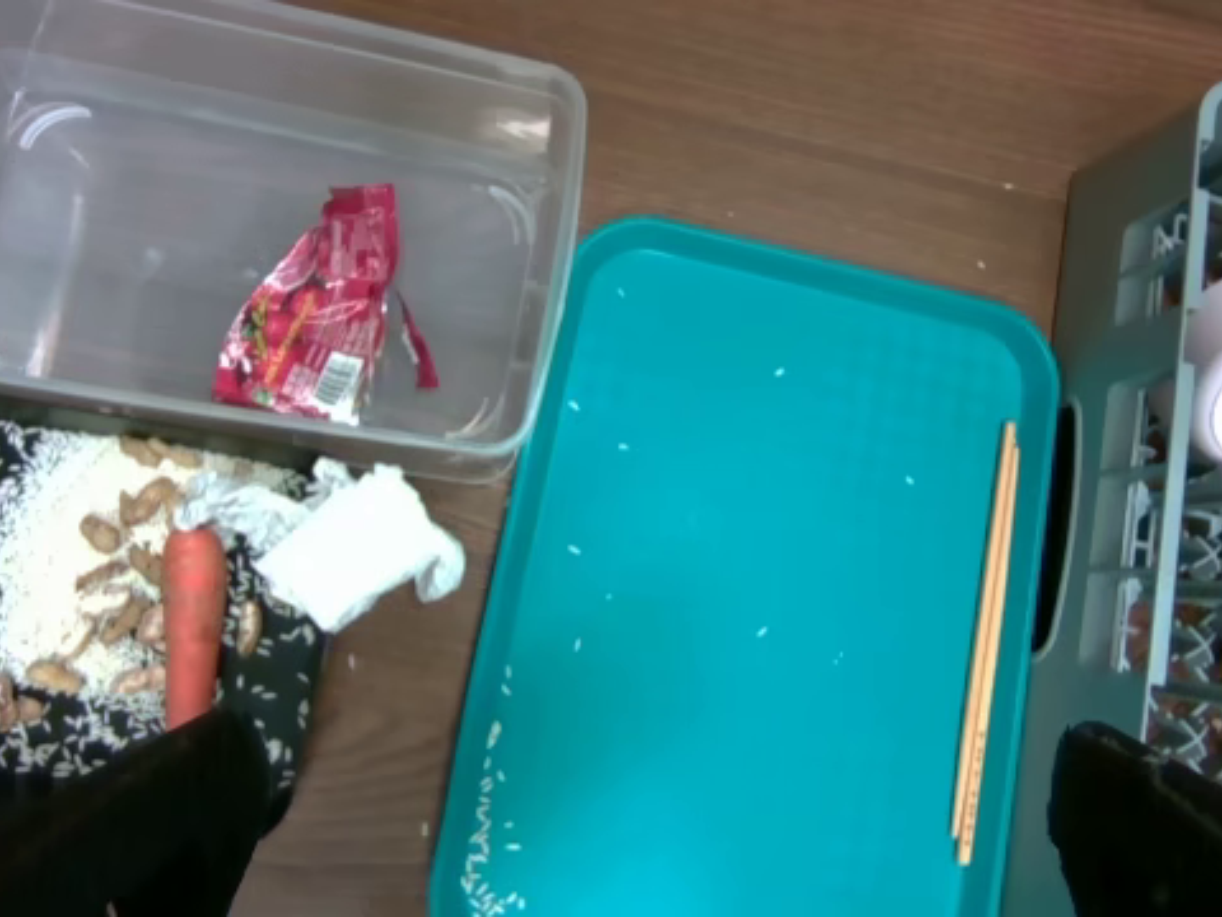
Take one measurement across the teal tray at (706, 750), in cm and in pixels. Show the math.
Real size ≈ 30.3 cm
Edge pixels: (500, 561), (1029, 637)
Size in pixels = √((1029 - 500)² + (637 - 561)²) = 534 px
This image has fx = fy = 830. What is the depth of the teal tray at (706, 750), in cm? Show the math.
Depth = focal length · real size / size in pixels = 830 · 30.3 / 534 = 47.1 cm
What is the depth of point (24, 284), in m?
0.42
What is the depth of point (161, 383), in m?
0.43
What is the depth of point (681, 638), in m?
0.45
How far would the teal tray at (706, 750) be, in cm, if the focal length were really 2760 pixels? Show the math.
Depth = focal length · real size / size in pixels = 2760 · 30.3 / 534 = 156.6 cm
